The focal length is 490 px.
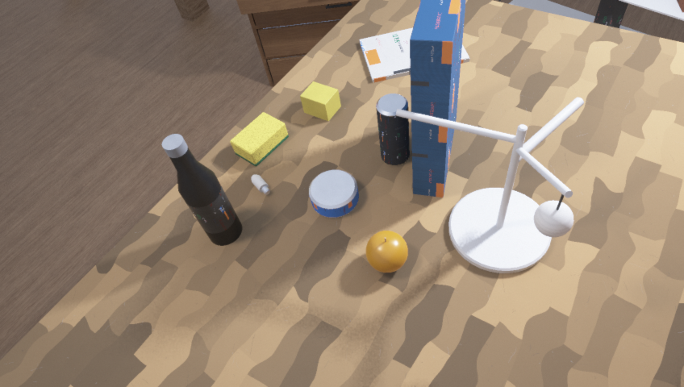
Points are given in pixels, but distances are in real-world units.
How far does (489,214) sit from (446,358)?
24.5 centimetres

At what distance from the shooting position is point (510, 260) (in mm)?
736

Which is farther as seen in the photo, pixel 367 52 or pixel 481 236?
pixel 367 52

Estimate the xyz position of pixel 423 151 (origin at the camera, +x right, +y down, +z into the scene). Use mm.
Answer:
(127, -65, 755)

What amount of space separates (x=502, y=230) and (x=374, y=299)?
0.758 feet

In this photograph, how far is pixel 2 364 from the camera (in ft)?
2.482

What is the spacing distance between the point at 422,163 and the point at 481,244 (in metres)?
0.157

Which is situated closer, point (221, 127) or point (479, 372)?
point (479, 372)

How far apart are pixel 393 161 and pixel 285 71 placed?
156.5 centimetres

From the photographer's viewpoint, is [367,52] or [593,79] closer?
[593,79]

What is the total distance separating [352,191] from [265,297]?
225mm

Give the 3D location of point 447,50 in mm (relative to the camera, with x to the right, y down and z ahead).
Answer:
(129, -175, 596)

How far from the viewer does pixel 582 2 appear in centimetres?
248.3

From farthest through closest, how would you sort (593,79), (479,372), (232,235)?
(593,79)
(232,235)
(479,372)

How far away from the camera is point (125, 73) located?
2622 millimetres

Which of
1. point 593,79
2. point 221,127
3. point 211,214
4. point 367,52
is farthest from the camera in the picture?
point 221,127

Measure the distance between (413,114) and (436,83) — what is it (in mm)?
51

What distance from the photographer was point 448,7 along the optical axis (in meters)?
0.627

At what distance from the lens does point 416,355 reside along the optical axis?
0.683m

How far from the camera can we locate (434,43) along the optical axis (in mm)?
593

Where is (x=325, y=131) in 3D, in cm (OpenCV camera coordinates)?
(-3.3, -12.3, 96.9)

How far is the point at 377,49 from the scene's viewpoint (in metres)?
1.088

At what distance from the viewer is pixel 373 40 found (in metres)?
1.108
